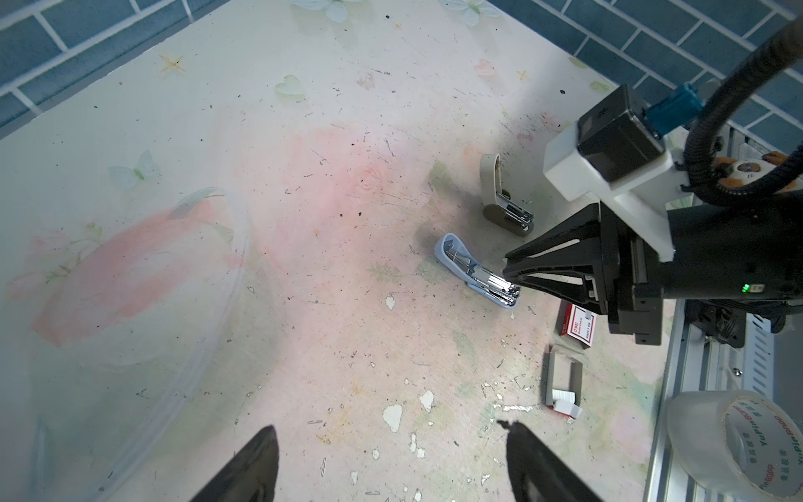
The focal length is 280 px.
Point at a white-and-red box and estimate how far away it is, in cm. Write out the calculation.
Location: (578, 319)
Opposite edges: (563, 321), (594, 328)
Size in pixels = √((594 − 563)² + (328 − 321)²) = 32 px
Real size ≈ 3.6 cm
Depth = focal length × real size ÷ size in pixels = 280 × 3.6 ÷ 32 = 31.5 cm
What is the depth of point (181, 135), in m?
0.313
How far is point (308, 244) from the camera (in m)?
0.297
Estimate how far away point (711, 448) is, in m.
0.264
